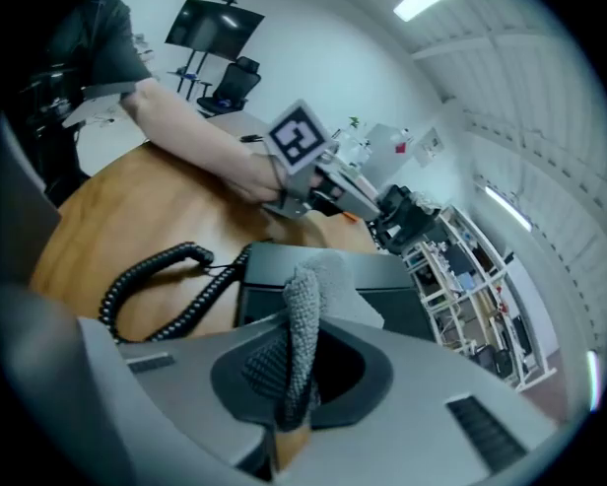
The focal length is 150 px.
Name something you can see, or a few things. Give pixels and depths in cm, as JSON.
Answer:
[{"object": "grey cloth", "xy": [304, 305], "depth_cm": 8.9}]

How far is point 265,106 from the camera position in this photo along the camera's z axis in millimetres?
1691

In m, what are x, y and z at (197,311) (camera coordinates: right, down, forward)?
(-0.081, 0.052, 0.095)

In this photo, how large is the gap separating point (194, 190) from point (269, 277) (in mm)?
159

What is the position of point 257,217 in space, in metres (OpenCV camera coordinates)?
(-0.069, -0.038, 0.216)

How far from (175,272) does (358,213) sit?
239 mm

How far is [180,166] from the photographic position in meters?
0.174

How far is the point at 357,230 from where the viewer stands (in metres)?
0.445

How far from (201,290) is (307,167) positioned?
0.563 feet

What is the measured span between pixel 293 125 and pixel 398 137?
2.345m

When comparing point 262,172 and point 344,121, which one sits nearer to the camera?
point 262,172

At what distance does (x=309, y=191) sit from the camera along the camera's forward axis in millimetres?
207

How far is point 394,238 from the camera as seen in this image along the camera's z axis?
1686mm

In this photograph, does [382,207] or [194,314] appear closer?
[194,314]

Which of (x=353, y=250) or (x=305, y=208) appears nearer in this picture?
(x=305, y=208)

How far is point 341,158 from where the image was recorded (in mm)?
1353

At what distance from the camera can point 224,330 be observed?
4.31 inches

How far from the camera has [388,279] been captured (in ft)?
0.501
